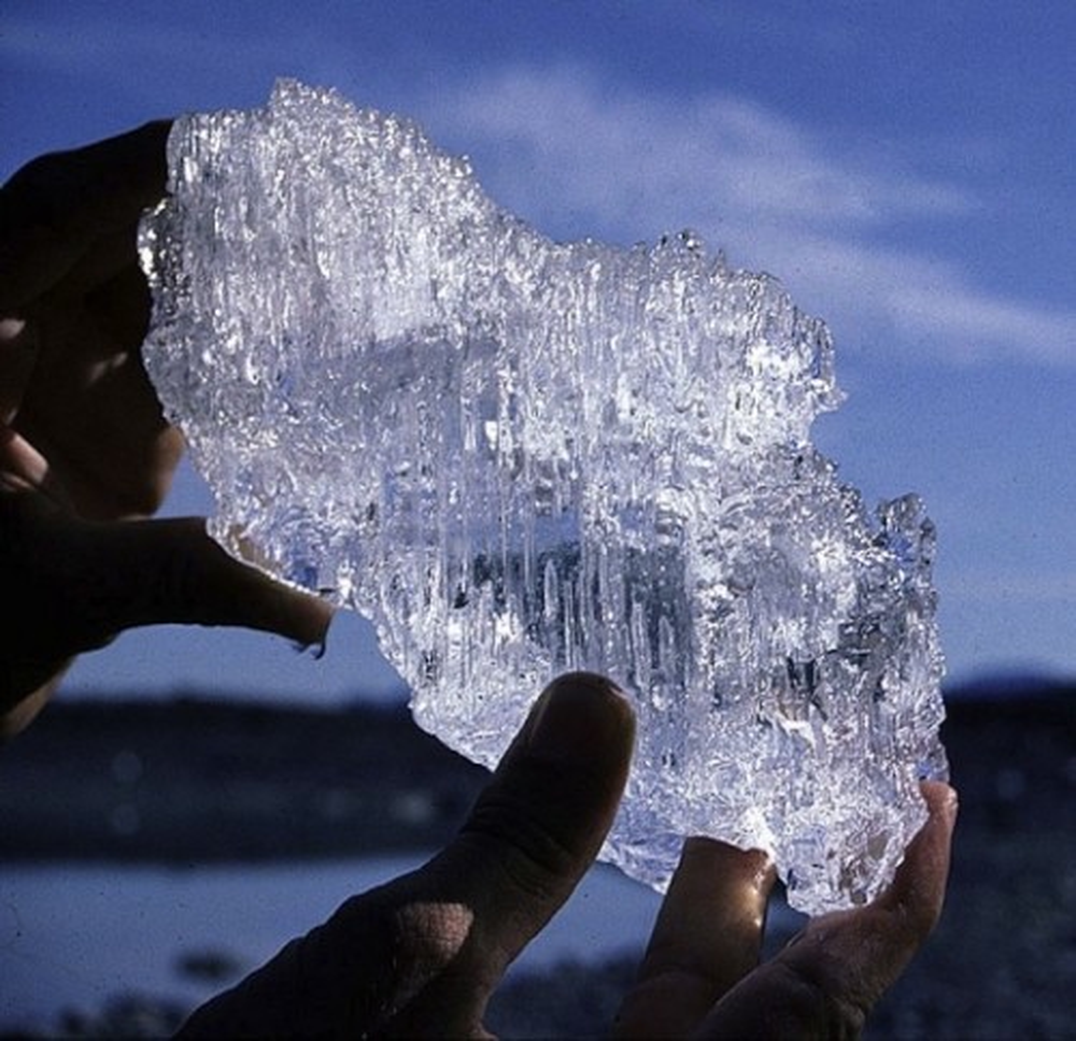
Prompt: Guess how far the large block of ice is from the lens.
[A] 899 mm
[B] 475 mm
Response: B

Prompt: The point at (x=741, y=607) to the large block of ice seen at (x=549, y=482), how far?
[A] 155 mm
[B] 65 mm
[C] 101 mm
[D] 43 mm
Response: D

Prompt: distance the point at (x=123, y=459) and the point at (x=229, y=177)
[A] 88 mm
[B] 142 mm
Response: A

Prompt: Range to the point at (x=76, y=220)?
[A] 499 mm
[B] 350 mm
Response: A

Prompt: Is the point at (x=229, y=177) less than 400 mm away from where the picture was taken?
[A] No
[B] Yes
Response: A

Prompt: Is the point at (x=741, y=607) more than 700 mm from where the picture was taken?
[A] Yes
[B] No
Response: B

